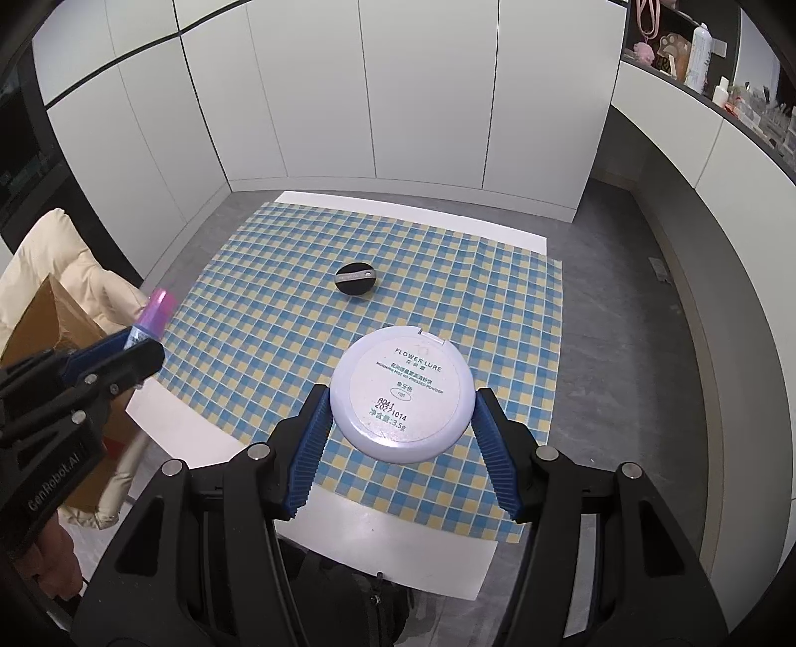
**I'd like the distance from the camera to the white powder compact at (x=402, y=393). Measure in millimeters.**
The camera is 110 millimeters from the white powder compact at (x=402, y=393).

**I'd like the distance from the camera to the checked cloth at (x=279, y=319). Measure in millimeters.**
The camera is 408 millimeters from the checked cloth at (x=279, y=319).

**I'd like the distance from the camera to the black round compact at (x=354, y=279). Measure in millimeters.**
The camera is 402 millimeters from the black round compact at (x=354, y=279).

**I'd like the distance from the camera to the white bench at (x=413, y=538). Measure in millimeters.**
The camera is 248 millimeters from the white bench at (x=413, y=538).

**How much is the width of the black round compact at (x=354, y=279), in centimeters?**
Maybe 6 centimeters.

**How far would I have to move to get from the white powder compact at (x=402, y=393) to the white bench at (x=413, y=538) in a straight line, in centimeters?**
Approximately 24 centimeters.

